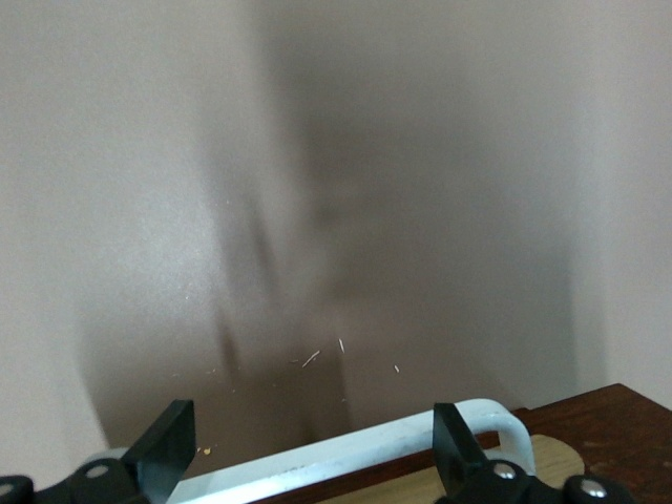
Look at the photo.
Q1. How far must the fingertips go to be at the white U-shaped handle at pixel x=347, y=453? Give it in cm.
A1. Looks like 2.1 centimetres.

